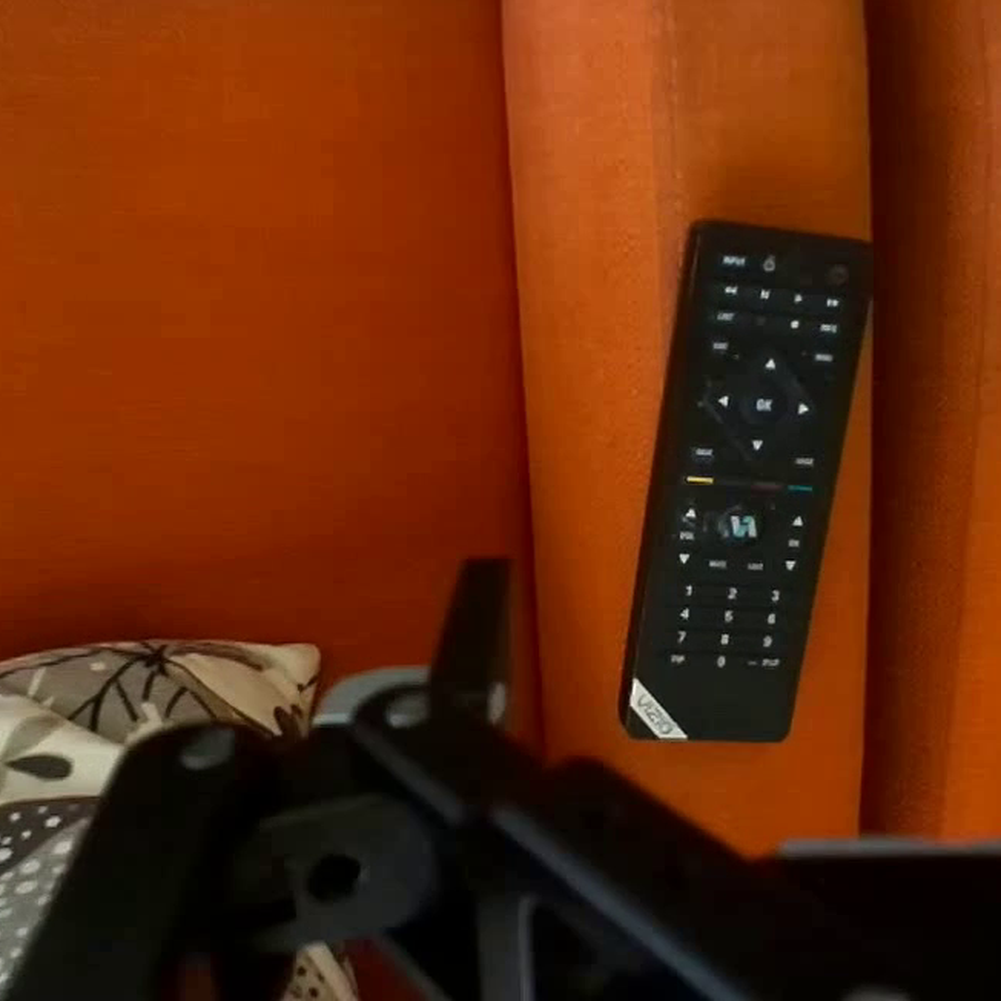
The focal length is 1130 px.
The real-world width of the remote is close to 0.057 metres.
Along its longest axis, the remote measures 0.160 metres.
